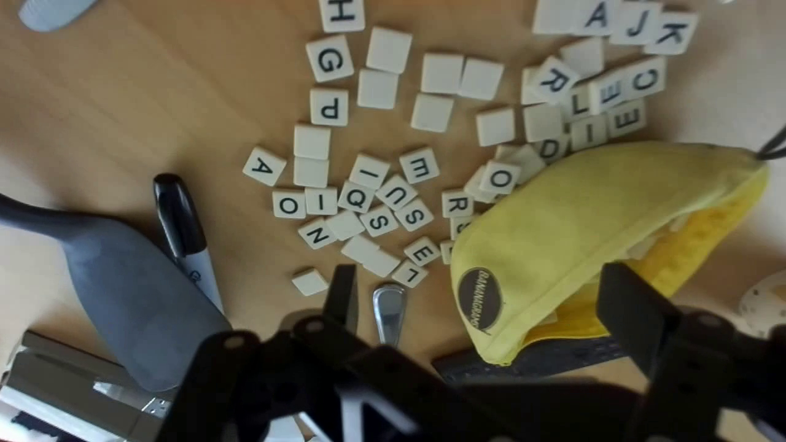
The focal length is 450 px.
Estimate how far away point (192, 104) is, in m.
0.23
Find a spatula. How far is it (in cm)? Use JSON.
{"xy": [137, 294], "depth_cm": 27.2}
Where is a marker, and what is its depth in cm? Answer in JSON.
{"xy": [186, 238], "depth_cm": 26.1}
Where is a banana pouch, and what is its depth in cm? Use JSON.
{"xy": [546, 226], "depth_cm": 24.1}
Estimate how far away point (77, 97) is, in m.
0.23
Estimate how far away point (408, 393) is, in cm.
8.4
